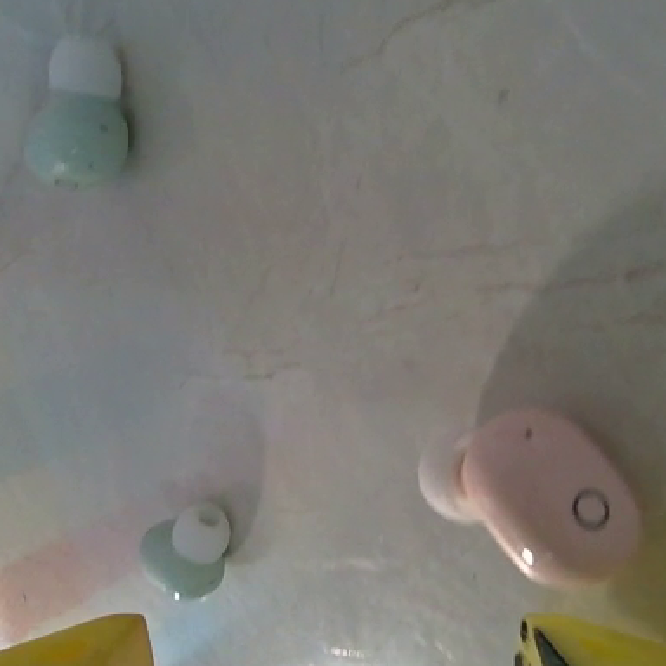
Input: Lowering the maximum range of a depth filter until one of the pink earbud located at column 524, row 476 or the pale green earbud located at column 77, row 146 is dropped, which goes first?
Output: the pale green earbud
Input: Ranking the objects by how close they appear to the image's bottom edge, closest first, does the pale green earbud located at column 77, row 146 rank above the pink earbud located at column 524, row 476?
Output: no
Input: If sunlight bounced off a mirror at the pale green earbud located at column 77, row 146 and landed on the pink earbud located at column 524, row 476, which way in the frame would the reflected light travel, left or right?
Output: right
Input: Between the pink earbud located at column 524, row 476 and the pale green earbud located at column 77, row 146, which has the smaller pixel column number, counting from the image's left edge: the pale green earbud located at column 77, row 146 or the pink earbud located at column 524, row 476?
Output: the pale green earbud
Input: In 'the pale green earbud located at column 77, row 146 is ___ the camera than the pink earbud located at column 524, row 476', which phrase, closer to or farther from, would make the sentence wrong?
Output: closer to
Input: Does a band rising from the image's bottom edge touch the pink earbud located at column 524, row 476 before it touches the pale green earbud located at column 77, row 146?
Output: yes
